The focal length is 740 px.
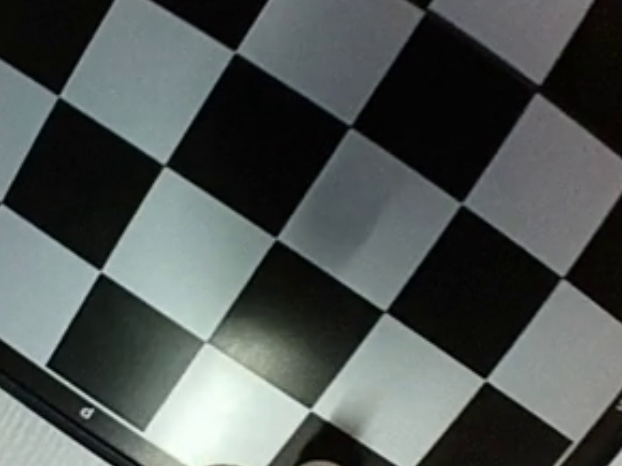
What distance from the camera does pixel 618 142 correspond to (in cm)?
16.7

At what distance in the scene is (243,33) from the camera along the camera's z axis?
16.6 centimetres

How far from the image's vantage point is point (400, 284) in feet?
0.57

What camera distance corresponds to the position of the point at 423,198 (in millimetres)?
171

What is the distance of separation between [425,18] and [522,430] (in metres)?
0.10

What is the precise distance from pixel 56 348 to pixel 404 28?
0.12 metres

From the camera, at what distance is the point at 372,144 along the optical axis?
16.9 cm

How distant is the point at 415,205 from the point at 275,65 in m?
0.05

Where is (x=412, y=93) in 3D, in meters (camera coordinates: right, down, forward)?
(0.024, -0.032, 0.167)

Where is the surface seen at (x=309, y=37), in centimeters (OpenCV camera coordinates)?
(0.0, -4.5, 16.5)

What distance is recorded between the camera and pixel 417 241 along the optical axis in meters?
0.17

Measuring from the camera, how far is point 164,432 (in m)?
0.18

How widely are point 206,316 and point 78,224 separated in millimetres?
39

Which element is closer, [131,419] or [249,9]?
[249,9]

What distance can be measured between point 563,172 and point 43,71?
127mm

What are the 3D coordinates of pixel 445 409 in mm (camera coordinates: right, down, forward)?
(34, 44, 181)

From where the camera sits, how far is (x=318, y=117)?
0.17 m

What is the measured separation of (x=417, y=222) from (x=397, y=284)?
1.6cm

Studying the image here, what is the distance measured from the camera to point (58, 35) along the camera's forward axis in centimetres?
16.7
